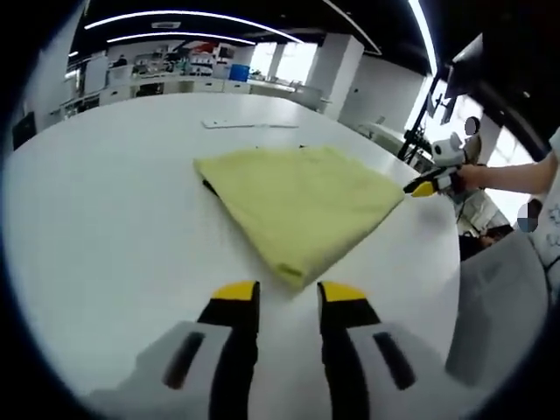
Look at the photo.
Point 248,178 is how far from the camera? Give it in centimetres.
24.3 centimetres
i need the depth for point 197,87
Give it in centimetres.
164.9 centimetres
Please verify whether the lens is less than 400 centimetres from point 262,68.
no
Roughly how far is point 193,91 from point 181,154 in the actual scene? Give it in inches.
82.6 inches
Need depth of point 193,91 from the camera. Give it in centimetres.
165.5 centimetres
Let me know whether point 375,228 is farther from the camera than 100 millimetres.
yes
